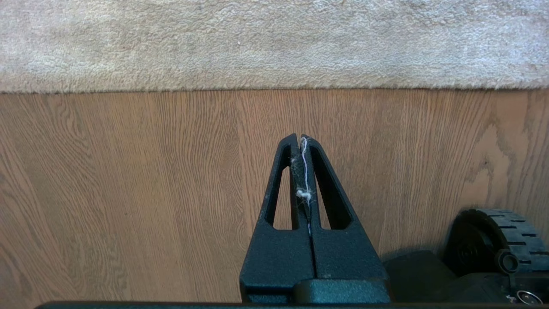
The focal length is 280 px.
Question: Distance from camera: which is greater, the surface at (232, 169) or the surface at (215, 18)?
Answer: the surface at (232, 169)

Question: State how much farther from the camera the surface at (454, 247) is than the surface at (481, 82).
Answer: 0.113 m

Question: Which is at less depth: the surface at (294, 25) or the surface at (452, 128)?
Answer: the surface at (294, 25)

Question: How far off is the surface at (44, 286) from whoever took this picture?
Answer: 0.644 m

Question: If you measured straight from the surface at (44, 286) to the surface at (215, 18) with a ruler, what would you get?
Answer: 0.712 m

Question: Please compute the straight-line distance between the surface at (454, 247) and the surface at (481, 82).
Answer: 0.293 m

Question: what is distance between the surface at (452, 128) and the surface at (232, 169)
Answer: 0.367 m

